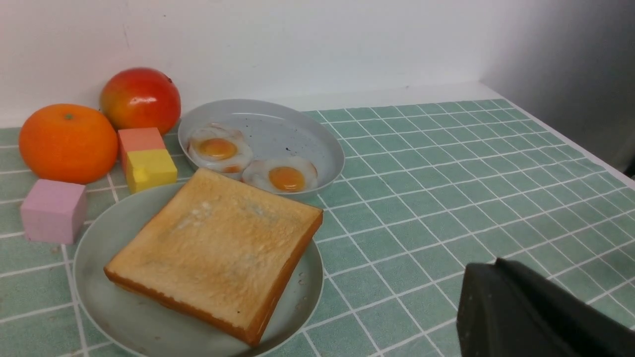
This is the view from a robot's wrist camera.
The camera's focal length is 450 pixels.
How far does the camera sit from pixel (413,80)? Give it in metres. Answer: I'd estimate 0.76 metres.
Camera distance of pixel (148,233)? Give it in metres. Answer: Depth: 0.35 metres.
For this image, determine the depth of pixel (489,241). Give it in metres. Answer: 0.54 metres.
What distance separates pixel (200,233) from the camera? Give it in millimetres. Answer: 360 millimetres.
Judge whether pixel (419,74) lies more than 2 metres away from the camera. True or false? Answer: False
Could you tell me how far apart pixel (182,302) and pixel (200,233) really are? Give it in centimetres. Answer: Around 6 centimetres, point to point.
